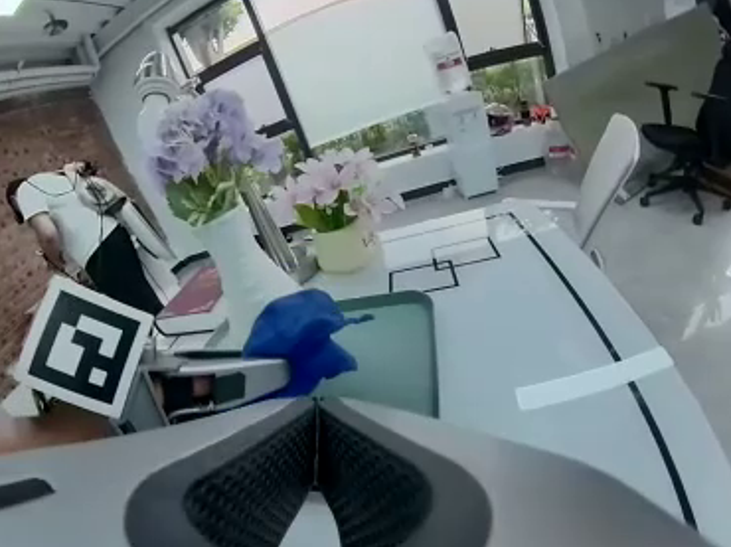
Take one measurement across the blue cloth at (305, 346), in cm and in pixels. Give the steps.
Actual span ≈ 9.1 cm
Endpoints: (255, 321), (350, 370)
Apparent span = √((350 − 255)² + (370 − 321)²) = 107 px
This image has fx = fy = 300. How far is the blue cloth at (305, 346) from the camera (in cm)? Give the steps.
Depth = focal length × actual span / apparent span = 300 × 9.1 / 107 = 25.5 cm
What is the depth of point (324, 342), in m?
0.241
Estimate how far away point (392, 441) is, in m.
0.072
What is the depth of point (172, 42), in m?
2.578
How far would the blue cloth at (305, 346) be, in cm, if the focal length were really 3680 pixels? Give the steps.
Depth = focal length × actual span / apparent span = 3680 × 9.1 / 107 = 313.0 cm
